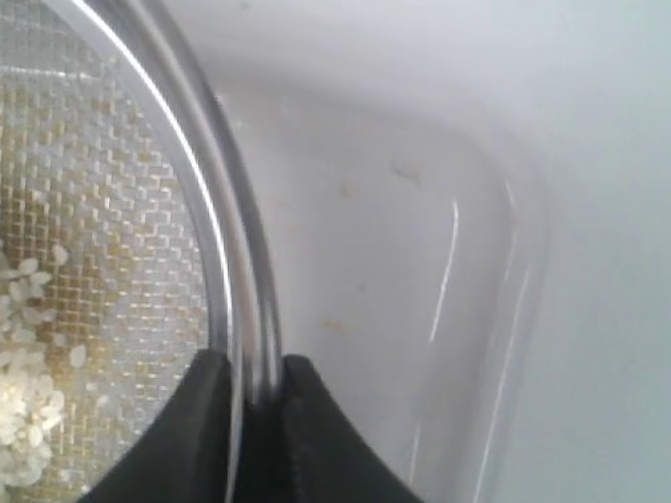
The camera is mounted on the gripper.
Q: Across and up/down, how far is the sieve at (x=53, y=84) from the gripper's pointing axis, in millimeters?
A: 37 millimeters to the left / 59 millimeters up.
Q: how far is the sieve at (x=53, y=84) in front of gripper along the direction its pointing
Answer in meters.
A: About 0.025 meters.
